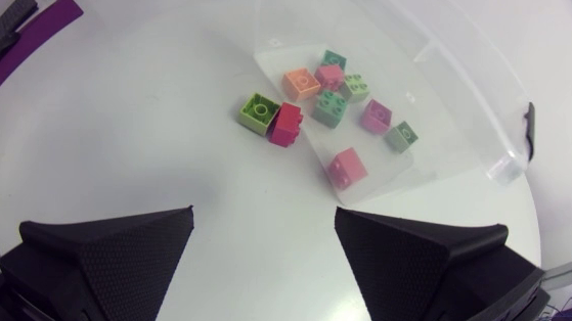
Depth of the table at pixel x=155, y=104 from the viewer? The table at pixel x=155, y=104 has a depth from the camera of 22.7 centimetres.
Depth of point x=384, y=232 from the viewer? Point x=384, y=232 has a depth from the camera of 6.9 centimetres.
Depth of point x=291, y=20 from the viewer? Point x=291, y=20 has a depth from the camera of 18.8 centimetres.
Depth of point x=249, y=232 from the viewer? Point x=249, y=232 has a depth from the camera of 20.0 centimetres.
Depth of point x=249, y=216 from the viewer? Point x=249, y=216 has a depth from the camera of 20.6 centimetres.
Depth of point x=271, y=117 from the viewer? Point x=271, y=117 has a depth from the camera of 24.1 centimetres.
